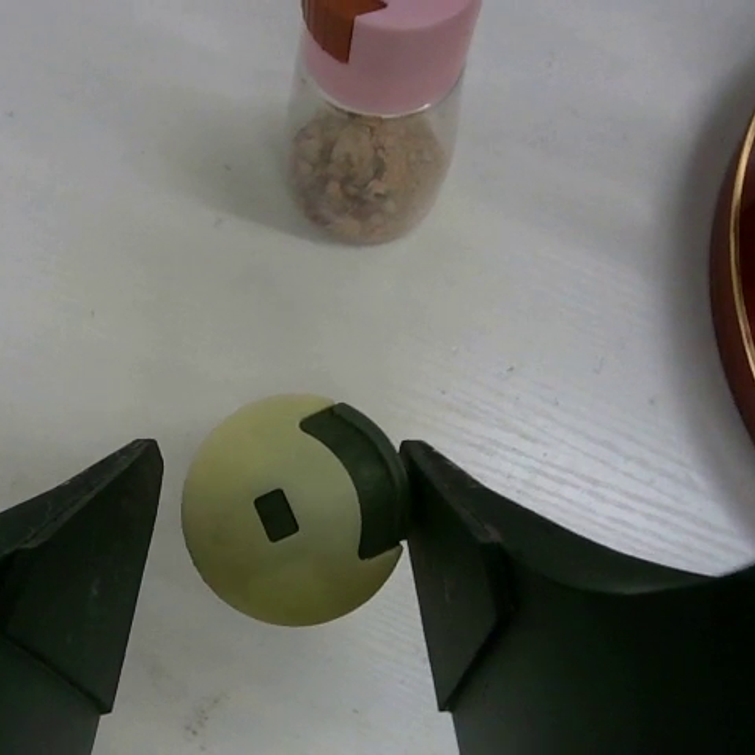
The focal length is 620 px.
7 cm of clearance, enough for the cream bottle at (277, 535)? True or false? true
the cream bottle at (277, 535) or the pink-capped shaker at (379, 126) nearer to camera cream bottle
